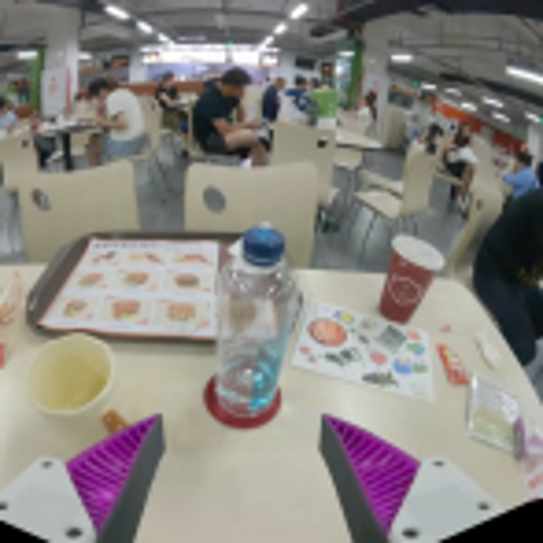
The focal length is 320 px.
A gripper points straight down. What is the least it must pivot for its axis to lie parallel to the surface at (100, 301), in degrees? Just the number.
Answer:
89
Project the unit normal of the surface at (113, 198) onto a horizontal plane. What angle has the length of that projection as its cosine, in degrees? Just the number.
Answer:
14
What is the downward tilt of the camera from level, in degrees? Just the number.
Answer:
34
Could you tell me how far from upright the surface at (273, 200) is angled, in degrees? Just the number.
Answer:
16
